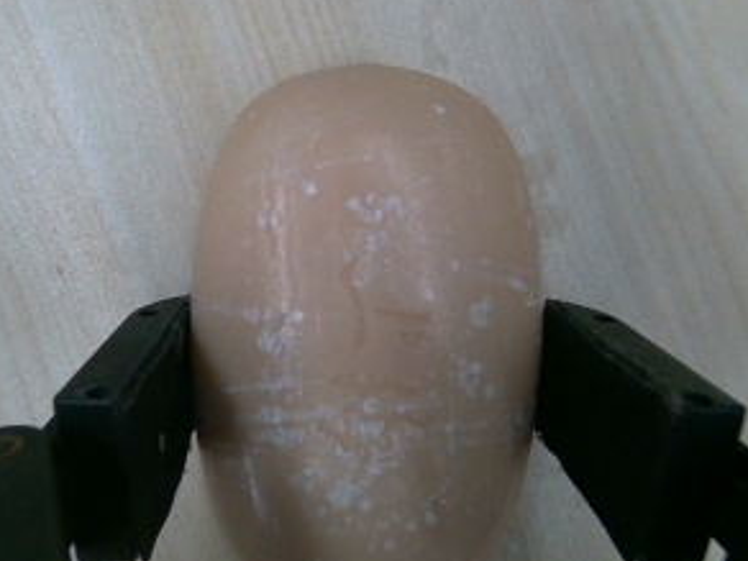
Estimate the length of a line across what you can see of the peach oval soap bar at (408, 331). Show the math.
Actual span ≈ 4.9 cm
Opposite edges: (193, 331), (539, 331)
Span in pixels = 539 − 193 = 346 px
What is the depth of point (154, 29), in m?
0.103
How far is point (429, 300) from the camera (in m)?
0.070
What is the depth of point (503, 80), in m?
0.106
